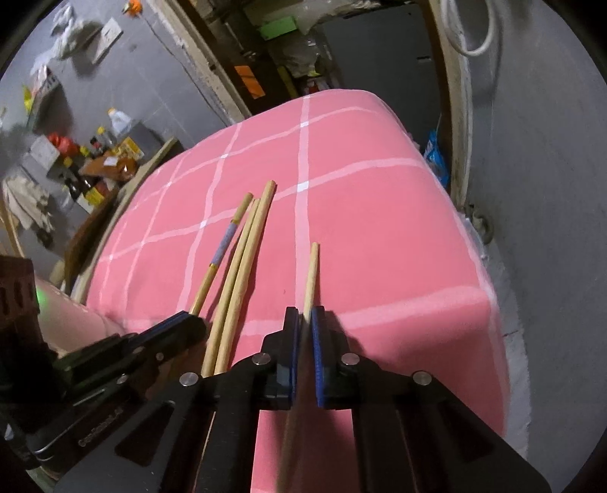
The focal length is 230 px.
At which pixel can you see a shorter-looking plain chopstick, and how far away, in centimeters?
(312, 273), 13.3 centimeters

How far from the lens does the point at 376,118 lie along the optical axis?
0.195 meters

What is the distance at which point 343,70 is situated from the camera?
73.1cm

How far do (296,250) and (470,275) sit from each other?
105mm

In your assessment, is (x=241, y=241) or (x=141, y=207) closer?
(x=241, y=241)

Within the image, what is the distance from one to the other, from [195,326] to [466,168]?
3.185ft

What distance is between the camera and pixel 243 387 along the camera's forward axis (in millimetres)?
63

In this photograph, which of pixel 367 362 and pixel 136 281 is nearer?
pixel 367 362

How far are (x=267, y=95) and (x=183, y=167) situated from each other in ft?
3.722

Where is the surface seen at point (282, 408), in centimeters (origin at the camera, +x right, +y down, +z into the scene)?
(-0.6, 5.1, 6.4)

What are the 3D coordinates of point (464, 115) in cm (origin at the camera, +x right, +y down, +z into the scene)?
(53.5, -45.2, 52.5)

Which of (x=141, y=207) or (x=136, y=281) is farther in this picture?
(x=141, y=207)

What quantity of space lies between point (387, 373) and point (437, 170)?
1104 mm

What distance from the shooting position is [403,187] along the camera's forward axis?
0.139m

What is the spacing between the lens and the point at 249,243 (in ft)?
0.526

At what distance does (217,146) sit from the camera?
0.296 m

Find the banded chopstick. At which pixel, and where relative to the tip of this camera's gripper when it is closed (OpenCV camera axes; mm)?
(224,243), offset (-61, -44, 46)

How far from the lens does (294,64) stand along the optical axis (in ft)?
4.430

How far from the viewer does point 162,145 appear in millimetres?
644
